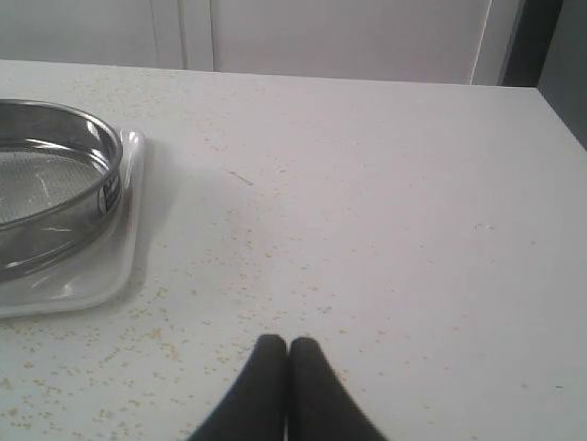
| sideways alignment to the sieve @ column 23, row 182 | Left 0.222 m. |
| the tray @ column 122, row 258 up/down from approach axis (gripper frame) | Down 0.076 m. |
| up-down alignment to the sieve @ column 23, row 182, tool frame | Down 0.045 m. |
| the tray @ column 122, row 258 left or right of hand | Left. |
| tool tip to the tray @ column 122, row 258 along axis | 0.252 m. |
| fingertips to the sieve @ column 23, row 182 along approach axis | 0.343 m. |
